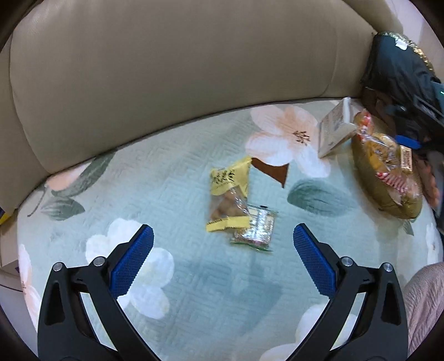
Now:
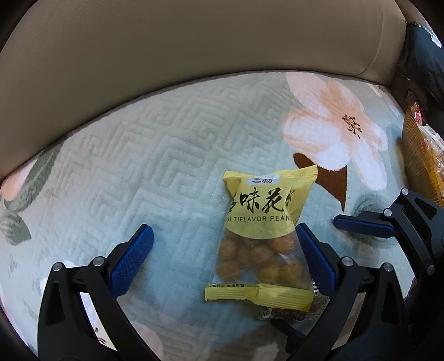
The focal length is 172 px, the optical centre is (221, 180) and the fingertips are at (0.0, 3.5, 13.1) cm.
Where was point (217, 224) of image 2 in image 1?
[207, 193]
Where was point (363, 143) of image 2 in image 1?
[309, 149]
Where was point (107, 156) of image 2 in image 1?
[148, 160]
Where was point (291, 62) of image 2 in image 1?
[257, 98]
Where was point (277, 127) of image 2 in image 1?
[241, 144]
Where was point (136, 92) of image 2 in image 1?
[163, 125]
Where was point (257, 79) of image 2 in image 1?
[232, 115]
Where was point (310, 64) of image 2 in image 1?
[273, 97]
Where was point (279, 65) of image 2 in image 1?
[249, 102]
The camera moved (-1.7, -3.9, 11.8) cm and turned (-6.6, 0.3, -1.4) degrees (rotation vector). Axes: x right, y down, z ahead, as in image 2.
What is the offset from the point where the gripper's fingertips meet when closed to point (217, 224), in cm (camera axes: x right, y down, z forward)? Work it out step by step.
Same point in image 1: (207, 193)
Lens distortion: small
With the camera's turn undone = (207, 193) rotated by (6.6, -0.3, 1.4) degrees = (206, 173)
Shift in y = 173 - 224 = -51 px
Pixels from centre = 173 - 180 = -7 px
Depth = (focal length × move down - pixels from centre × move ahead) / shift = (172 × (-3.9) - (-7) × 11.8) / (-51) = (-670.8 - (-82.6)) / (-51) = -588.2 / (-51) = 11.5 cm
Right of the camera ≈ -0.2 cm
Down from the camera ≈ 3.1 cm
From the fingertips = (right, down, depth) - fingertips = (-0.2, 3.1, 11.5) - (0.0, 3.5, 13.1) = (-0.2, -0.4, -1.6) cm
Is that point where the fingertips would close? yes
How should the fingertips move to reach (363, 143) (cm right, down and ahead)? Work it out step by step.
Same point in image 1: (309, 149)
Lens distortion: too large to triangulate
Depth ≈ 15.6 cm
Right of the camera ≈ 17.9 cm
Down from the camera ≈ -4.5 cm
From the fingertips = (right, down, depth) - fingertips = (17.9, -4.5, 15.6) - (0.0, 3.5, 13.1) = (17.9, -8.0, 2.5) cm
Is that point where the fingertips would close? no
